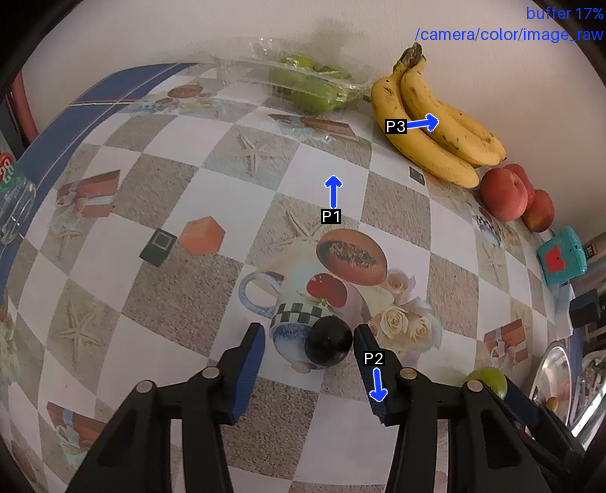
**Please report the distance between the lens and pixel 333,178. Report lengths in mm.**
181 millimeters

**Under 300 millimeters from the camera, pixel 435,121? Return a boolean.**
true

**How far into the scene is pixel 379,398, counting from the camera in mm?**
75 millimeters

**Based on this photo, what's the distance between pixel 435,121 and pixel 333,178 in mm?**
139 millimeters

